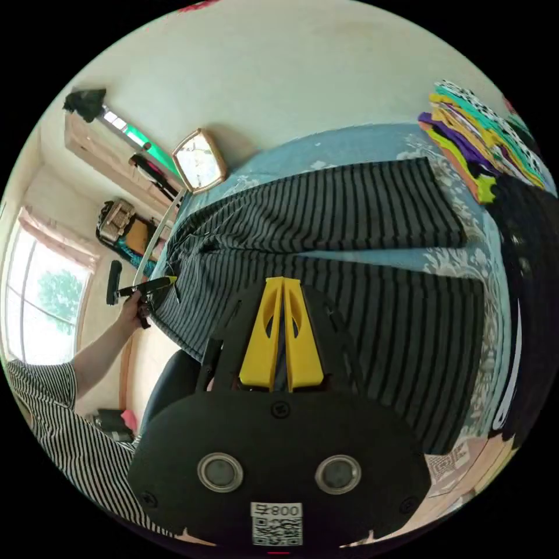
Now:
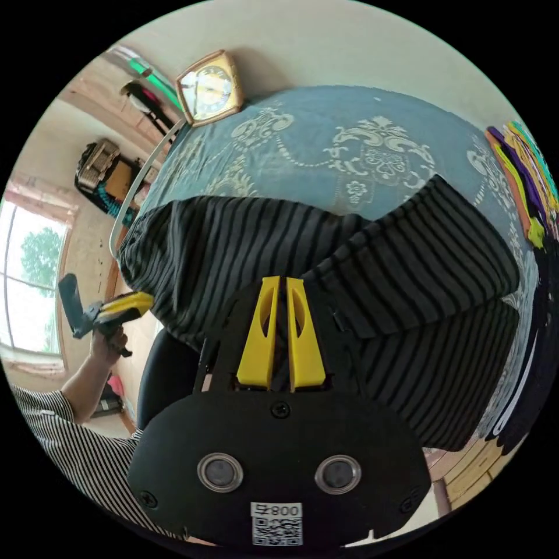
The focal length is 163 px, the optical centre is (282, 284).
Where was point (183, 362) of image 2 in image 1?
[181, 372]
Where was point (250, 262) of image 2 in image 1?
[222, 291]
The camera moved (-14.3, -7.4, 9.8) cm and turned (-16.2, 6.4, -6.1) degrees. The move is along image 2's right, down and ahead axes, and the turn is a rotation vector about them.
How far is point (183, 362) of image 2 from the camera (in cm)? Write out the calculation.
Same point in image 1: (181, 372)
Lens distortion: too large to triangulate
Estimated depth ≈ 34.2 cm
